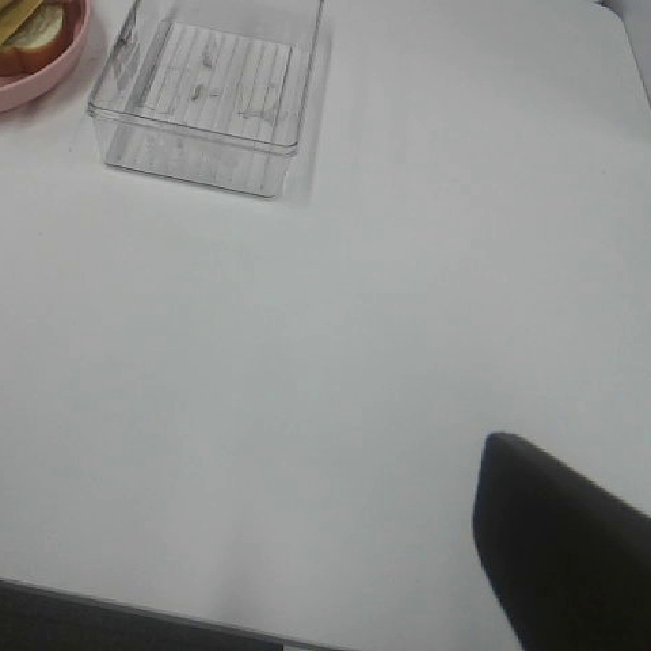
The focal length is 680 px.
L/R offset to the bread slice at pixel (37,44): left 0.127 metres
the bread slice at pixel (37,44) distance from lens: 0.474 metres
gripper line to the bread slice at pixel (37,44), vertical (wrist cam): up 0.070 metres
